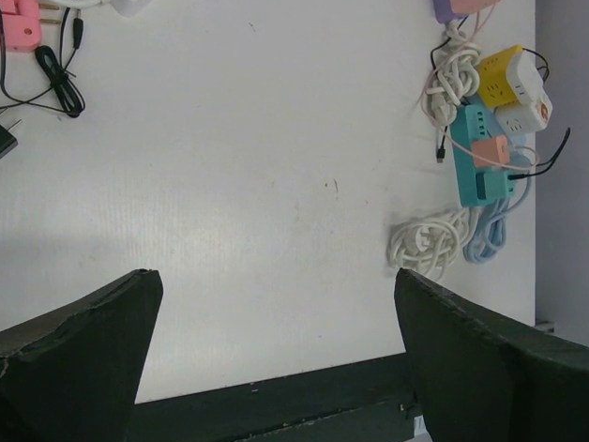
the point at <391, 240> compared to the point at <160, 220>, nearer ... the point at <160, 220>
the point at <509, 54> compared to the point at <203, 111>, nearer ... the point at <203, 111>
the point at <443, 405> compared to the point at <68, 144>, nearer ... the point at <443, 405>
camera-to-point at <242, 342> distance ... 45.0 cm
